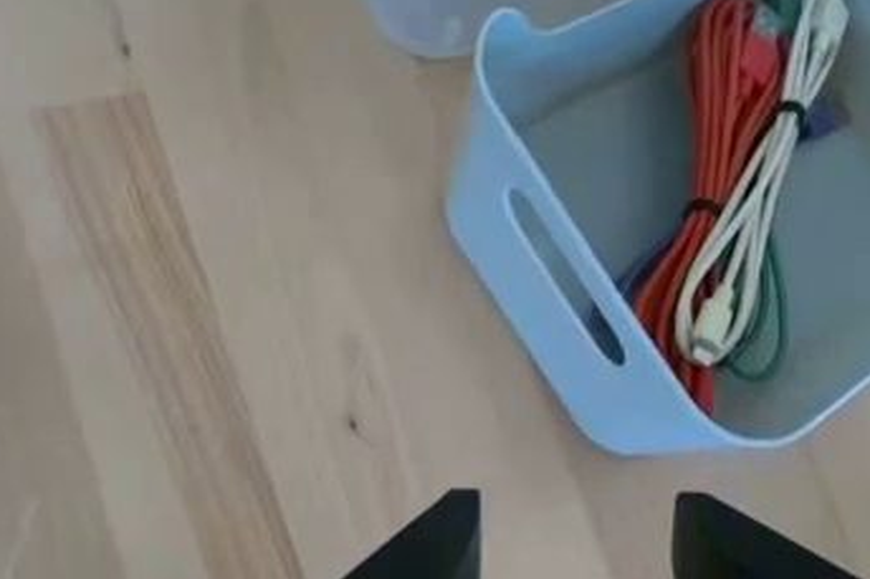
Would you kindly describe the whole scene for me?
A light blue container with an oval slot in its side sits at the upper right, holding bundled red, white and green cables. Part of another pale container shows at the top edge, and two dark gripper fingers reach in from the bottom. The left side of the surface is mostly empty.
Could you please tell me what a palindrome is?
A palindrome is a word or phrase that reads the same forwards and backwards, such as "level".
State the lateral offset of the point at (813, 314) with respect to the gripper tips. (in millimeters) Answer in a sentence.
The left/right displacement of the point at (813, 314) relative to the tool tip is 107 mm to the right.
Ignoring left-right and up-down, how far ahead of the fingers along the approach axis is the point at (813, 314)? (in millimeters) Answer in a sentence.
Measured along the approach axis, the fingertips are short of the point at (813, 314) by 211 mm.
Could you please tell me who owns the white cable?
I'm sorry, but I can't tell who owns the white cable from a photo.
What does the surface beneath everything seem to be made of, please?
It seems to be made of light-coloured wood, judging by its grain and knots.
